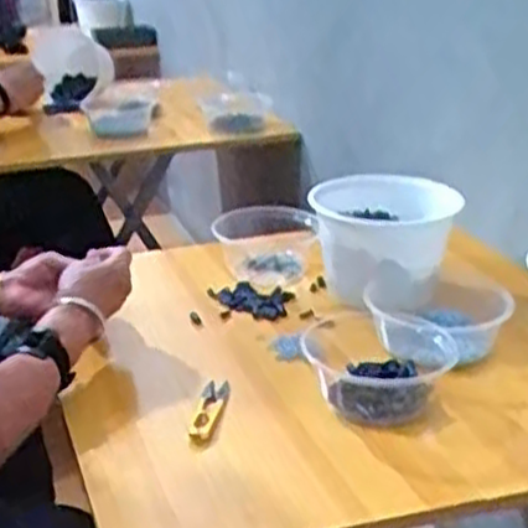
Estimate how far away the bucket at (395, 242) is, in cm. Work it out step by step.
Edges: (308, 203), (465, 203)
True size parallel to the image plane ~ 17.5 cm
Size in pixels = 465 - 308 = 157 px
Focal length ~ 920 px
Distance from the camera = focal length * true size / size in pixels = 920 * 17.5 / 157 = 102.5 cm
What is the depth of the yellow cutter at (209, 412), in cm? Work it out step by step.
Edges: (223, 380), (197, 445)
True size parallel to the image plane ~ 6.7 cm
Size in pixels = sqrt((223 - 197)**2 + (445 - 380)**2) = 70 px
Distance from the camera = focal length * true size / size in pixels = 920 * 6.7 / 70 = 88.1 cm
